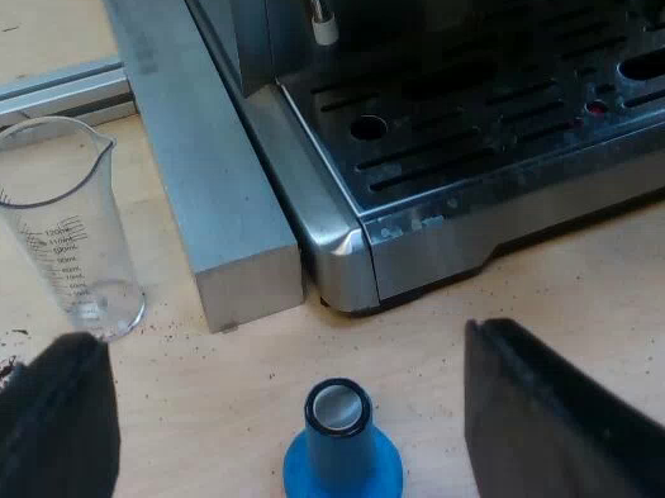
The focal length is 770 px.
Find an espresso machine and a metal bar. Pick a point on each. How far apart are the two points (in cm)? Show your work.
Espresso machine: pixel (462, 80), depth ≈ 41.8 cm
Metal bar: pixel (190, 131), depth ≈ 41.7 cm
Offset across the image ≈ 15.0 cm
Depth offset = 41.8 - 41.7 = 0.1 cm
Total distance = sqrt(offset across the image^2 + depth offset^2) = sqrt(15.0^2 + 0.1^2) = 15.0 cm
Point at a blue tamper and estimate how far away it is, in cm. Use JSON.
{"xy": [342, 454], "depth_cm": 28.3}
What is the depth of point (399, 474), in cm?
31.8
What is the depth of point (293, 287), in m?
0.383
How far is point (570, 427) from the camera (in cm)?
8.5
